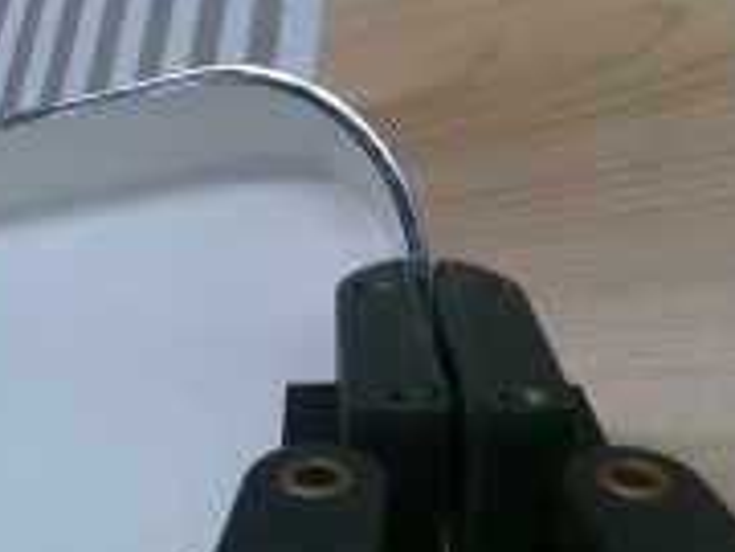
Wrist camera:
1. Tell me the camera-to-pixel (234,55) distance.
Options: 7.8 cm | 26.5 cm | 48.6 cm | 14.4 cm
26.5 cm
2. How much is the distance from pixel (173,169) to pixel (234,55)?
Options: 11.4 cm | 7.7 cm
11.4 cm
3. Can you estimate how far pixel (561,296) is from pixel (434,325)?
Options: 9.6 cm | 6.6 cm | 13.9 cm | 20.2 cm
9.6 cm
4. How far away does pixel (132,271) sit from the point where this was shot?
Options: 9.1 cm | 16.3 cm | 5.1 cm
16.3 cm
